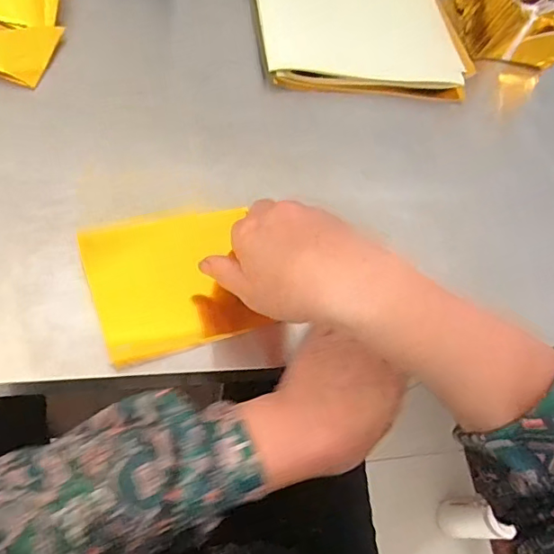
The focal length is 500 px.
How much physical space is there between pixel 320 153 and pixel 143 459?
0.32m

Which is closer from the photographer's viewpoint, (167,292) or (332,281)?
(332,281)

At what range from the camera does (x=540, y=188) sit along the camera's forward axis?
51.6 cm

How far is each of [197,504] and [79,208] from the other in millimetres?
250

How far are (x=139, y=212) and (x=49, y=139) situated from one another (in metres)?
0.10

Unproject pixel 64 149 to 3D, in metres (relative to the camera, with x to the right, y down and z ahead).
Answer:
(-0.177, -0.104, 0.417)

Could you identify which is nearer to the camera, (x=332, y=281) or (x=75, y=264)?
(x=332, y=281)

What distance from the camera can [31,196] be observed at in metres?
0.39

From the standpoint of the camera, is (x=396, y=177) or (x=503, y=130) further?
(x=503, y=130)

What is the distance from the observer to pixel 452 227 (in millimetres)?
474

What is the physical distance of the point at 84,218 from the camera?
0.39m

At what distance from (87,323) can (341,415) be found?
0.624 ft

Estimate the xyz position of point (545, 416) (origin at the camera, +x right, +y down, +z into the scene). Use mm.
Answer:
(143, 75, 271)

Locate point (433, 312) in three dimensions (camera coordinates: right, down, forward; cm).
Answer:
(8.6, 2.0, 28.1)

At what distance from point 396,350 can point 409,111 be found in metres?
0.34

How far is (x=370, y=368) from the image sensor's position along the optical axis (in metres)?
0.33

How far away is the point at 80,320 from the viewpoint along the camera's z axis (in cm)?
35.7

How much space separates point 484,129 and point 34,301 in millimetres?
480

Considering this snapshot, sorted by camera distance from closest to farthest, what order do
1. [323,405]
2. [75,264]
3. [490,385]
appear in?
[490,385] → [323,405] → [75,264]

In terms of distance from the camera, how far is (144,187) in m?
0.42

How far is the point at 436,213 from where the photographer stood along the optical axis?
0.48 meters

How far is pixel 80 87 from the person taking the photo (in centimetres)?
45.5

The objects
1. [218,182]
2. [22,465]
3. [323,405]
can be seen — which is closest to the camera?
[22,465]
